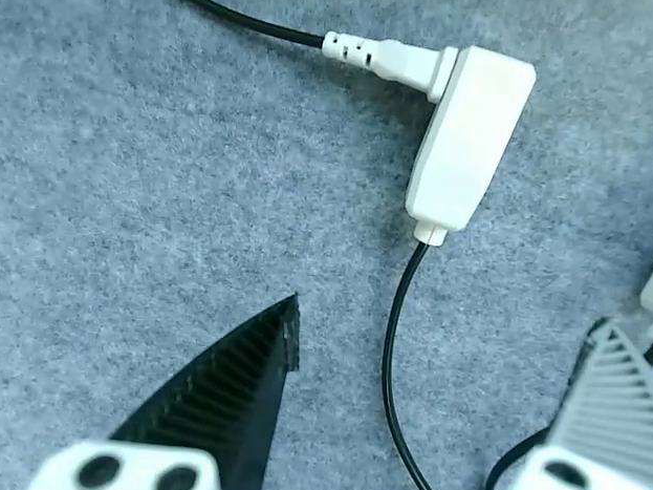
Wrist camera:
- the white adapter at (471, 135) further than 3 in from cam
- yes
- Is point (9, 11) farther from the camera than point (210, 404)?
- yes
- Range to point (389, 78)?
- 5.4 in
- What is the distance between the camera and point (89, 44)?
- 6.3 in
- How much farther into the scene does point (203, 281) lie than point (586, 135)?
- 1.0 in
